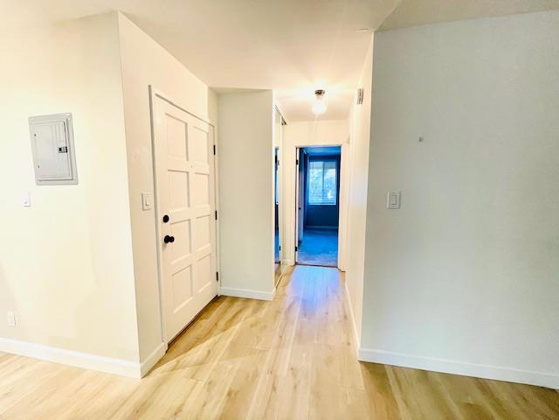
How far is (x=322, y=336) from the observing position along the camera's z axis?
211cm

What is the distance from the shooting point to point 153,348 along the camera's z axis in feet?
5.72

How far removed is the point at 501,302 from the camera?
158 cm

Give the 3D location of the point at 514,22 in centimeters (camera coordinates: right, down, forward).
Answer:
(142, -113, 143)

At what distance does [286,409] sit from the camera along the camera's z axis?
54.8 inches

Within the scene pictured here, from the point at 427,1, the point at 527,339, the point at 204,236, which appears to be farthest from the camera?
the point at 204,236

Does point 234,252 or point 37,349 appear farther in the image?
point 234,252

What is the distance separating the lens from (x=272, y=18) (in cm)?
144

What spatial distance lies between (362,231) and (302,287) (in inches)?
63.5

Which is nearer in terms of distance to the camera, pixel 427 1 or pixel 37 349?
pixel 427 1

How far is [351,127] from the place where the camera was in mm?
2885

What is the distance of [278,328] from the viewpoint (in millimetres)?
2219

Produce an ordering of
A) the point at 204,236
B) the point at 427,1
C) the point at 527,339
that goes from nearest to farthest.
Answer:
the point at 427,1 → the point at 527,339 → the point at 204,236

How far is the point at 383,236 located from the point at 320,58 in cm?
147

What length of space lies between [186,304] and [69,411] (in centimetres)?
94

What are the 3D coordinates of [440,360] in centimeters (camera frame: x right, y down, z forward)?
(115, 107, 168)

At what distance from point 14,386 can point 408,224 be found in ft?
9.37

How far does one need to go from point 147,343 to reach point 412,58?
8.76 feet

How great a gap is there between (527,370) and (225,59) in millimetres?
3112

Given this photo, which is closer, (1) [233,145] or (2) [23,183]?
(2) [23,183]

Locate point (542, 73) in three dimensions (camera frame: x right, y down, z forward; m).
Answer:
(1.58, -0.82, 1.42)

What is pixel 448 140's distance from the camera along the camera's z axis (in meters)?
1.56

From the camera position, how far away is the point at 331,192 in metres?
7.13
